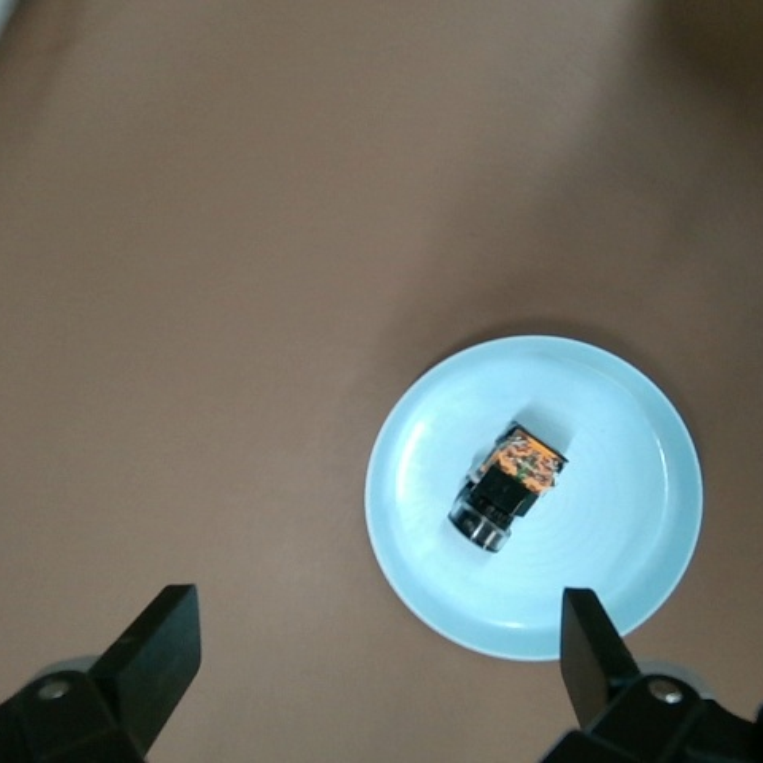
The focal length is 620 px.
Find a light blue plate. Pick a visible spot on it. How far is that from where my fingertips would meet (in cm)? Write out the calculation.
Where the fingertips would meet: pixel (381, 621), depth ≈ 16.4 cm
Light blue plate: pixel (614, 531), depth ≈ 35.3 cm
Forward = object depth − fingertip depth = 35.3 − 16.4 = 18.9 cm
Right of the fingertips ≈ 12.2 cm
Down from the fingertips ≈ 2.0 cm
Total distance = √(forward² + right² + down²) = √(18.9² + 12.2² + 2.0²) = 22.6 cm
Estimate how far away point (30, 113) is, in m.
0.358
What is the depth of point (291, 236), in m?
0.355
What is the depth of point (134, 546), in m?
0.383
